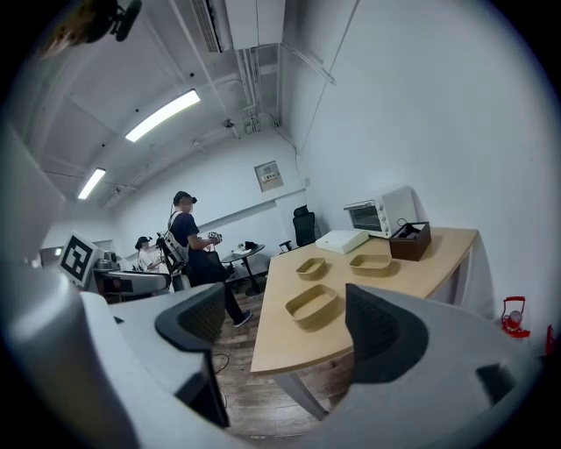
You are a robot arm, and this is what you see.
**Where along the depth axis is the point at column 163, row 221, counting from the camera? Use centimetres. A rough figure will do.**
257

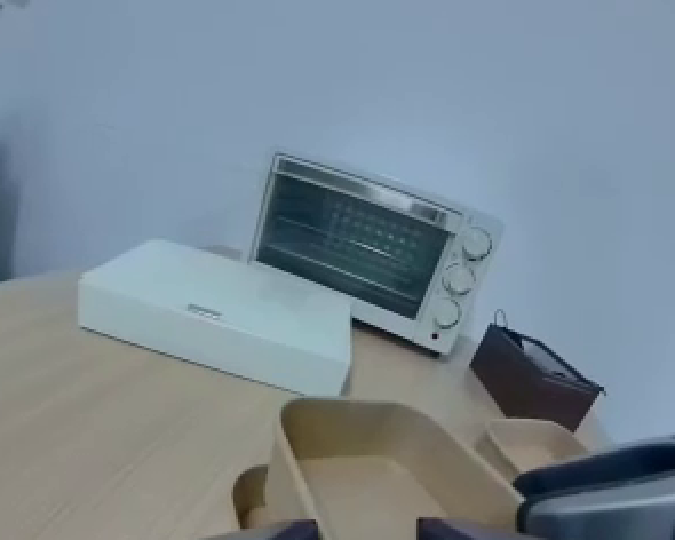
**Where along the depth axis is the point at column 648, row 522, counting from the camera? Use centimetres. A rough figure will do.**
8

